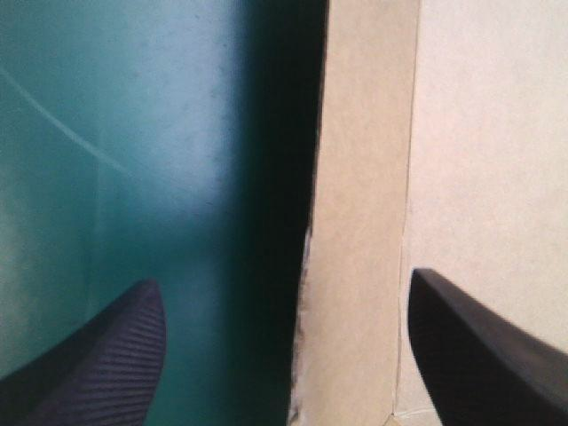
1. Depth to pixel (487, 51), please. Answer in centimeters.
24.5 cm
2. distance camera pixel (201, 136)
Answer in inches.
7.7 in
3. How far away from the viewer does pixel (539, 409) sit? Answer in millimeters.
63 mm
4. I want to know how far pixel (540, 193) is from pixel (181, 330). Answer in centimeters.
22.3 cm
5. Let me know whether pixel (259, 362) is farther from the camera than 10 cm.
Yes
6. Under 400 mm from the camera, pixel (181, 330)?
Yes
